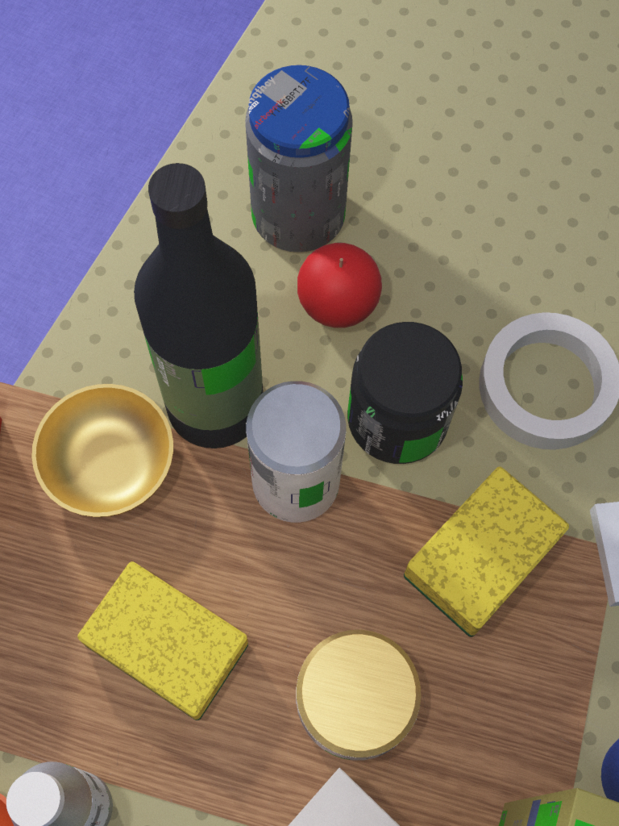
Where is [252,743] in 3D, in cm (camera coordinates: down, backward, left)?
(23.0, -76.4, 4.0)

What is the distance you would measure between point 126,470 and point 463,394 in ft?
0.877

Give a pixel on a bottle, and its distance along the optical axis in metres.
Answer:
[198,315], 0.654 metres

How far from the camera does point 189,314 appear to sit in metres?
0.653

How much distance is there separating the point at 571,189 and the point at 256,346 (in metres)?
0.356

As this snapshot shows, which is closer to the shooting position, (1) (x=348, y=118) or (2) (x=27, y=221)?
(1) (x=348, y=118)

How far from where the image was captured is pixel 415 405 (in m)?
0.754

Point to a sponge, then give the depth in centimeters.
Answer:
(484,551), 77.9 centimeters

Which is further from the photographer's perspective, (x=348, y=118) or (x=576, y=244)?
(x=576, y=244)

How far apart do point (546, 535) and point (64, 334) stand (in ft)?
1.329

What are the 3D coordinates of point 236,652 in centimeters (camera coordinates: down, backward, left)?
(16.6, -75.9, 5.0)

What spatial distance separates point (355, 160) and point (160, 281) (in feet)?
1.156

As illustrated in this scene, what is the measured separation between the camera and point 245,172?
0.936 metres

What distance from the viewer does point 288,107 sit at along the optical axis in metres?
0.783

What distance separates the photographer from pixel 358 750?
730mm

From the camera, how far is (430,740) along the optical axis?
2.515 feet

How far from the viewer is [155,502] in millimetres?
827

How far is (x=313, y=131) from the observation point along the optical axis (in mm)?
776
